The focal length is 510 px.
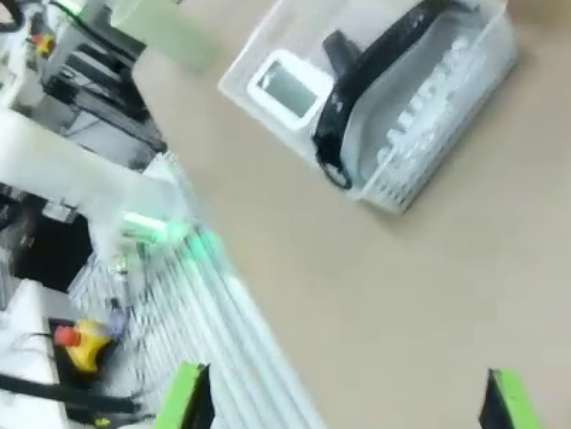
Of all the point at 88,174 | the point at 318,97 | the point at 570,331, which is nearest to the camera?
the point at 570,331

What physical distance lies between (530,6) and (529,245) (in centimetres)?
25.2

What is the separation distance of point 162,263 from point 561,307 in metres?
0.737

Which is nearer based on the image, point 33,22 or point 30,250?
point 30,250

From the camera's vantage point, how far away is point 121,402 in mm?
671

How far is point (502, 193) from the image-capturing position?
41.0cm

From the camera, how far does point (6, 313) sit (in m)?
1.178

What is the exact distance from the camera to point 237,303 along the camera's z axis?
777mm

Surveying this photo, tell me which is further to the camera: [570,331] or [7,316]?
[7,316]

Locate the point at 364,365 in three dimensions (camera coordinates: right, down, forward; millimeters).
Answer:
(69, 135, 441)

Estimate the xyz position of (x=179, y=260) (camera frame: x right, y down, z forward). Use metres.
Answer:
(-0.191, 0.083, 0.916)

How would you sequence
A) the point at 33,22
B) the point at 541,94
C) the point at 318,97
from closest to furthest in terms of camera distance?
the point at 541,94 < the point at 318,97 < the point at 33,22

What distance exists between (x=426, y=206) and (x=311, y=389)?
0.203 m

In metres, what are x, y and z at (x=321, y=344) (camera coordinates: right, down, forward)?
(0.034, 0.124, 0.481)

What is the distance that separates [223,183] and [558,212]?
1.400ft

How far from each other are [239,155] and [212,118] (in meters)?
0.109

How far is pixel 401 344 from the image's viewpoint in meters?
0.425

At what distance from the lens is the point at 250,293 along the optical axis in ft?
1.860

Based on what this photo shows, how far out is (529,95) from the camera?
0.423 m

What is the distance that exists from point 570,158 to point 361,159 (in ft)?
0.584

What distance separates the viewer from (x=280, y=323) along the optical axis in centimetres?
52.4

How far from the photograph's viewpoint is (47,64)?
2.081 m

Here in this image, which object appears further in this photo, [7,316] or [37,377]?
[7,316]
